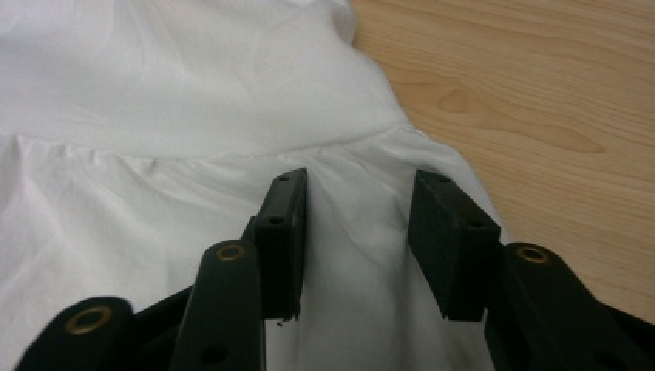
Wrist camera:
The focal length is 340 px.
Tell me if the spot at (462,122) is farther away than the spot at (498,283).
A: No
B: Yes
B: Yes
Is the fabric at (156,93) more remote from the camera than the spot at (631,246)?
A: Yes
B: No
A: Yes
Tell me the distance from the viewpoint to the spot at (187,163).
A: 7.8in
B: 4.5in
B: 4.5in
How far does the camera sit from the spot at (614,300)?
A: 6.7in
B: 4.0in
B: 4.0in
What's the camera depth reading for the spot at (125,228)?
A: 5.6in
B: 3.9in
B: 3.9in
